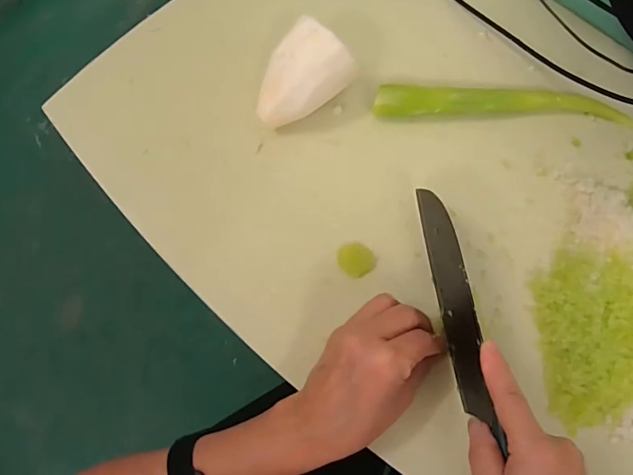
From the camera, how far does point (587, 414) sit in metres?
0.31

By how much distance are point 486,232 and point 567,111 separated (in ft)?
0.48

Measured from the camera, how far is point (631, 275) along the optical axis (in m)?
0.32

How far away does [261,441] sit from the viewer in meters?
0.29

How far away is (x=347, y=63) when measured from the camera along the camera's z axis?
13.82 inches

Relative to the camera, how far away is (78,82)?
0.40 meters

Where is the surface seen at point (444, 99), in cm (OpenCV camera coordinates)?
(10.4, -11.4, 38.2)

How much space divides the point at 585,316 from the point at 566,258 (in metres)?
0.05

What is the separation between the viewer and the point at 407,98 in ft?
1.23

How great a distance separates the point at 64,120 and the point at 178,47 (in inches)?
4.82

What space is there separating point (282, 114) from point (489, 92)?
0.581ft

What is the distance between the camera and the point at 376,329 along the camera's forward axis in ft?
0.96

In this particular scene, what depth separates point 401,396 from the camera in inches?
11.29

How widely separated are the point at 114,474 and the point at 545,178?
16.36 inches

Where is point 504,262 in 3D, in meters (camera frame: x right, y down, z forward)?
(0.145, 0.020, 0.360)

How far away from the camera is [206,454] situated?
0.30m

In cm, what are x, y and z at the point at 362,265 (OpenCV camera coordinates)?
(3.3, 2.1, 35.5)
